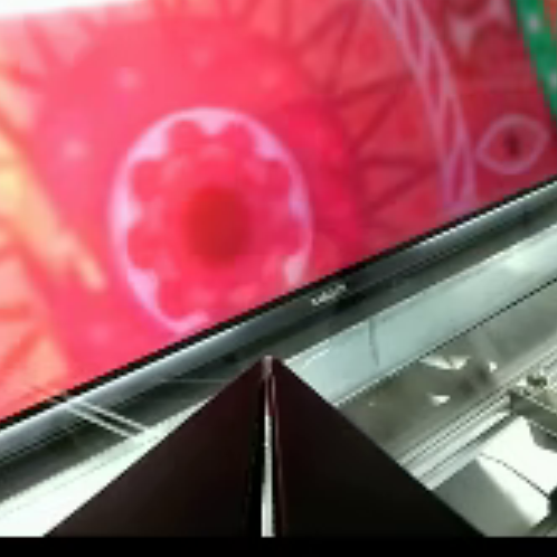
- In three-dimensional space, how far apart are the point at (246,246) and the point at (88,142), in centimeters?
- About 11.0 cm.
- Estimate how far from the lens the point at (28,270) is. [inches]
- The depth is 14.1 in.
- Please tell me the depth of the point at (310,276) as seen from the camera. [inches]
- It's 18.8 in away.
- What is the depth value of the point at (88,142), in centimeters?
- Maybe 36.8 cm.
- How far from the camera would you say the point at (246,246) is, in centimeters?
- About 44.0 cm from the camera.
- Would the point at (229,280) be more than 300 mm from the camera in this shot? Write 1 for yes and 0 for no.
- 1
